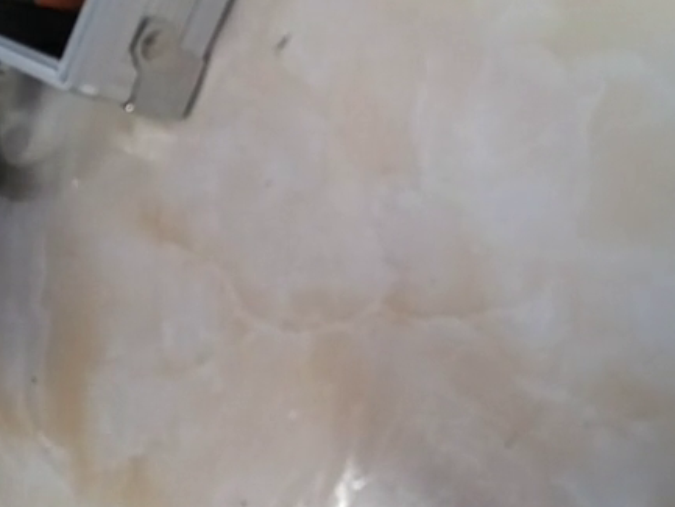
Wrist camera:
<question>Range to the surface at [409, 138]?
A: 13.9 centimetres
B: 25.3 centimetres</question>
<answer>A</answer>
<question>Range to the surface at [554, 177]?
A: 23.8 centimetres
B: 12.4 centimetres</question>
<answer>B</answer>
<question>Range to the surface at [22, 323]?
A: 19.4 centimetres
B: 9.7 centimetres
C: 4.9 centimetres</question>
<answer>A</answer>
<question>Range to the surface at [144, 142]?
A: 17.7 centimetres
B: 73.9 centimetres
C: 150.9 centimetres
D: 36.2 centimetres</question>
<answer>A</answer>
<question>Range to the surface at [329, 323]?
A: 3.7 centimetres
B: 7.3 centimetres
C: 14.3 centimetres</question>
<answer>C</answer>
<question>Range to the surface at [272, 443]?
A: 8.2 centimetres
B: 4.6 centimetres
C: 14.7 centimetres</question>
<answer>C</answer>
